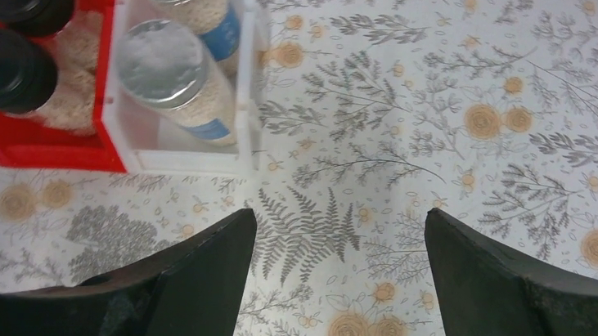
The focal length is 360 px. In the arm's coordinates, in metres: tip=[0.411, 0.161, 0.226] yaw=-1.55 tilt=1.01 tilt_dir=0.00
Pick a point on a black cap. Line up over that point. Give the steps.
Black cap: at (22, 64)
Going straight down, the gripper lands at: (337, 219)
Offset right in the image: about -0.238 m
Offset up in the image: about 0.116 m
Image right, in the arm's axes = (cos(yaw), sin(yaw)) = (cos(-1.55), sin(-1.55)) = (0.021, -1.000)
Image up, in the arm's axes = (-sin(yaw), cos(yaw)) = (1.000, 0.021)
Move = offset right * image right + offset up * image up = -0.238 * (0.021, -1.000) + 0.116 * (1.000, 0.021) = (0.111, 0.240) m
Goal = tip + move = (0.411, 0.161) + (0.111, 0.240) = (0.522, 0.401) m
Distance to move = sqrt(0.111^2 + 0.240^2) = 0.264 m
Already lined up (within 0.02 m)? 0.264 >= 0.02, so no
